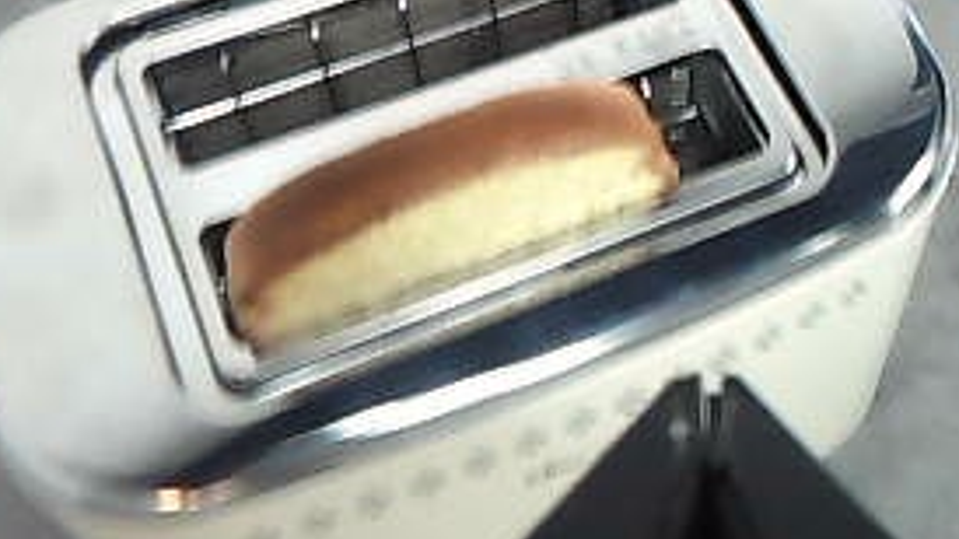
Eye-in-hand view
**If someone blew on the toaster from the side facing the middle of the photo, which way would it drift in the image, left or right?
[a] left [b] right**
a

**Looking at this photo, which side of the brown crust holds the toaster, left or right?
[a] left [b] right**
a

